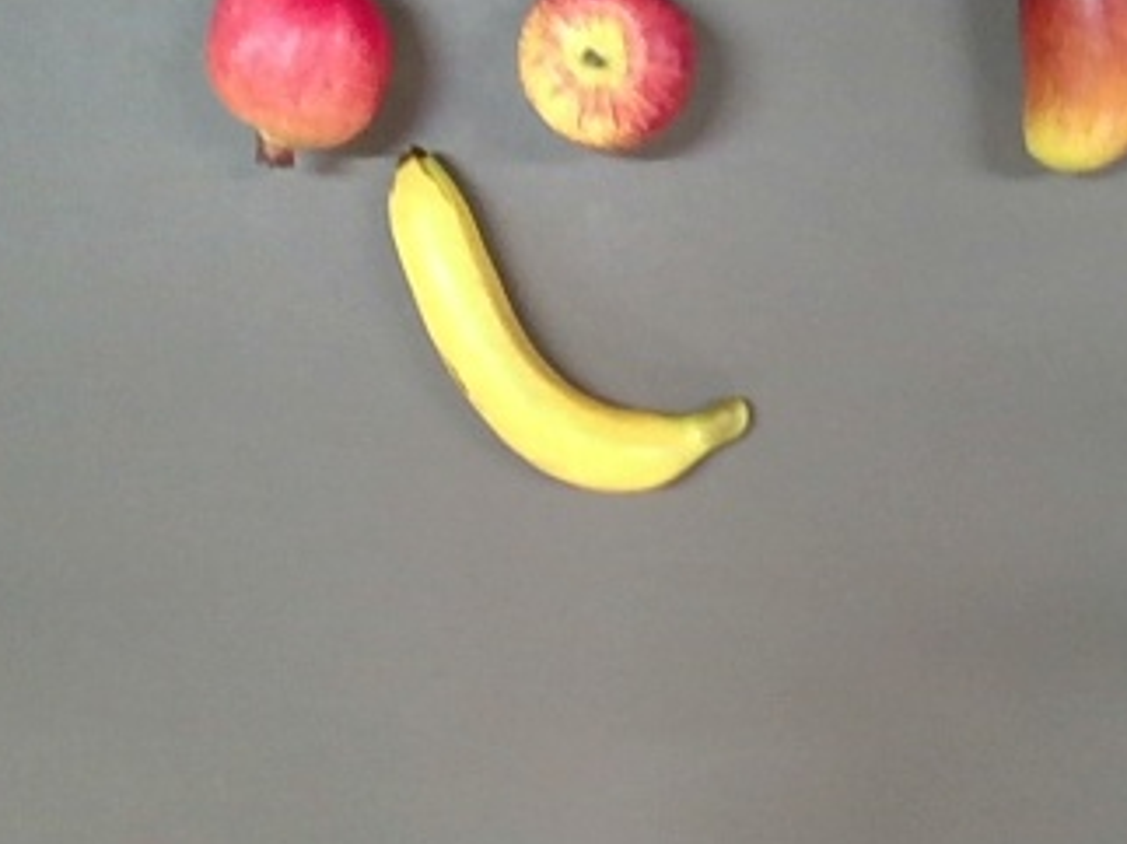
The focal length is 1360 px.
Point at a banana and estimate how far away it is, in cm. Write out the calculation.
Pixel: (533, 358)
Opposite edges: (394, 240), (688, 473)
Apparent size = √((688 - 394)² + (473 - 240)²) = 375 px
Actual size ≈ 16.6 cm
Distance = focal length · actual size / apparent size = 1360 · 16.6 / 375 = 60.2 cm
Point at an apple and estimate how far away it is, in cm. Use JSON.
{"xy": [607, 57], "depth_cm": 53.7}
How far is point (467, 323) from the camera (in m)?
0.598
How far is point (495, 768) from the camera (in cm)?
68.6
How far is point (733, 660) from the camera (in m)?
0.659
